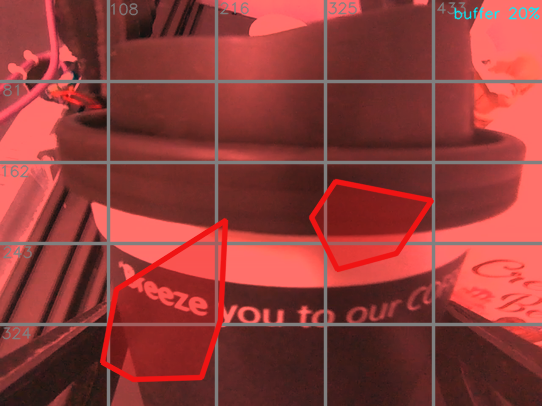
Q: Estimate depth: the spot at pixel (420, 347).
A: Close to 64 millimetres.
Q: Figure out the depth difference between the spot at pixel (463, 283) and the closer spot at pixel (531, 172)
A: Around 39 millimetres, I think.
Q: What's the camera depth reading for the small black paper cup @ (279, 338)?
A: It's about 52 millimetres away.
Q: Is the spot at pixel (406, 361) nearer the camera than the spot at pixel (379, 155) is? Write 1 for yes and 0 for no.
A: 0
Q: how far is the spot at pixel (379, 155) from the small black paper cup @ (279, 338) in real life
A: Best guess: 32 millimetres.
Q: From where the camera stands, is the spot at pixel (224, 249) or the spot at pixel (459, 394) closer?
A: The spot at pixel (224, 249), I think.
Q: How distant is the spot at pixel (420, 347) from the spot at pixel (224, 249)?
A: Roughly 45 millimetres.
